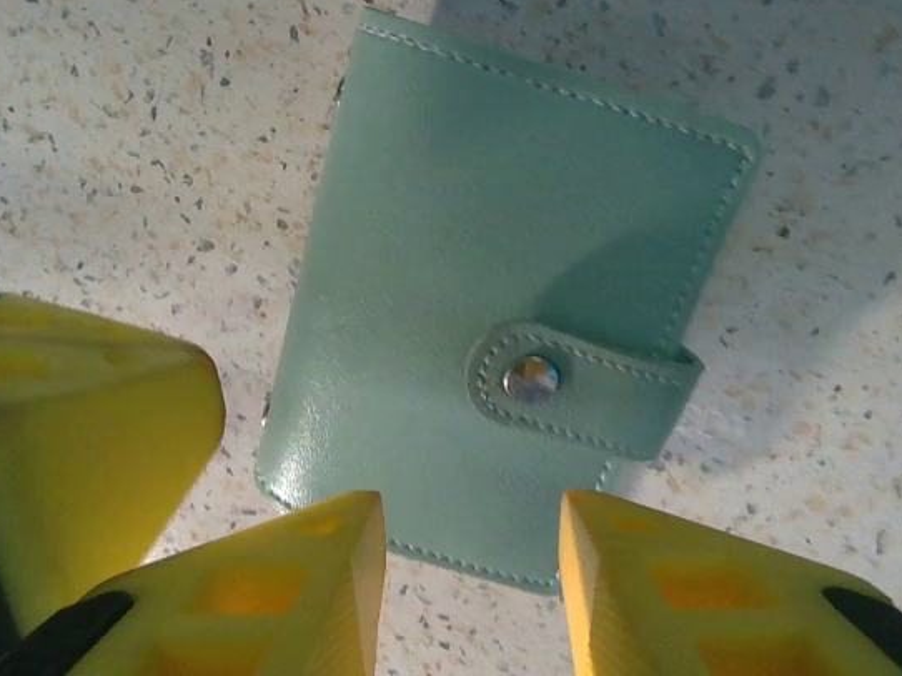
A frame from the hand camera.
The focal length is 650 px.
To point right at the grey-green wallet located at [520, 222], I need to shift 0.009 metres to the right and 0.031 metres up.
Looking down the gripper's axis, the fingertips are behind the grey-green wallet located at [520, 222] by 0.039 metres.
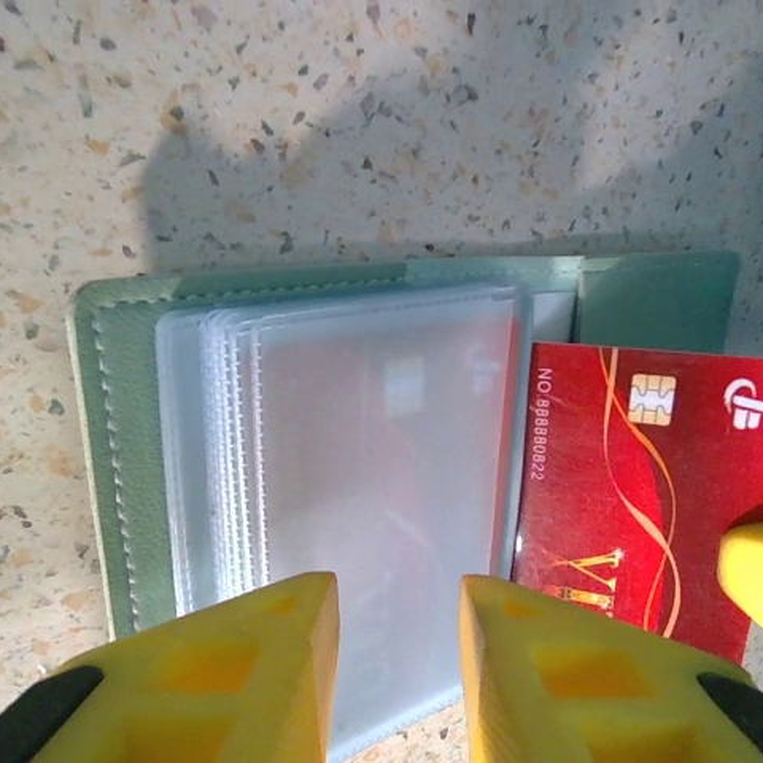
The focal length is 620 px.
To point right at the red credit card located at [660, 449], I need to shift 0.055 metres to the right and 0.001 metres up.
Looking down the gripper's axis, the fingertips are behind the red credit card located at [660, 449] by 0.042 metres.
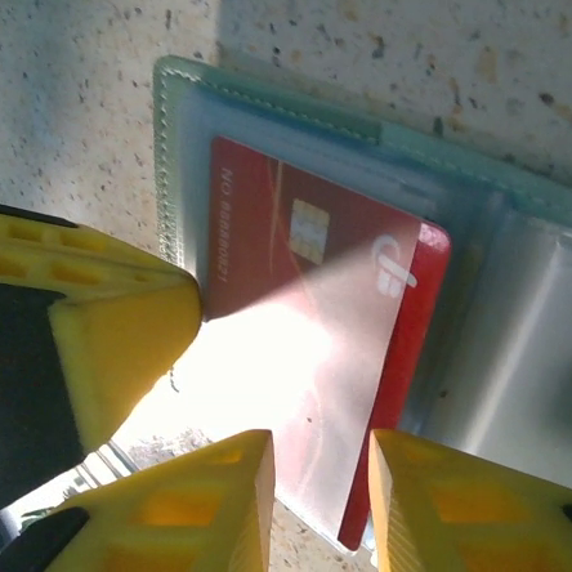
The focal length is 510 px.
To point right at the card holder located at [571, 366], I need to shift 0.038 metres to the right and 0.025 metres up.
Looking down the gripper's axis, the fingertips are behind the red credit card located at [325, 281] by 0.018 metres.
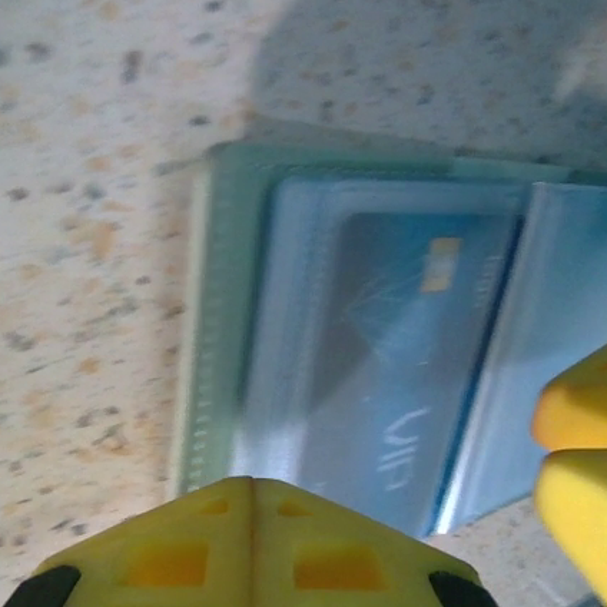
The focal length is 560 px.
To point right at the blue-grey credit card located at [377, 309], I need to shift 0.021 metres to the right and 0.029 metres up.
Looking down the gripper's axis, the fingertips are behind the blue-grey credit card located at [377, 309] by 0.017 metres.
